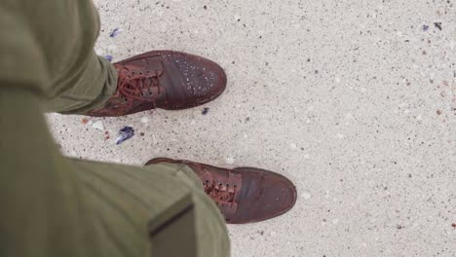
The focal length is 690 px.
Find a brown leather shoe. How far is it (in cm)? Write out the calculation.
Position in the image: (244, 191)
Edge pixels: (146, 164), (292, 206)
Apparent size = √((292 − 146)² + (206 − 164)²) = 152 px
Real size ≈ 28.5 cm
Distance = focal length × real size / apparent size = 690 × 28.5 / 152 = 129.4 cm
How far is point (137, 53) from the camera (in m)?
1.318
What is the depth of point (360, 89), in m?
1.295
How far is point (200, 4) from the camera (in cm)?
131.1
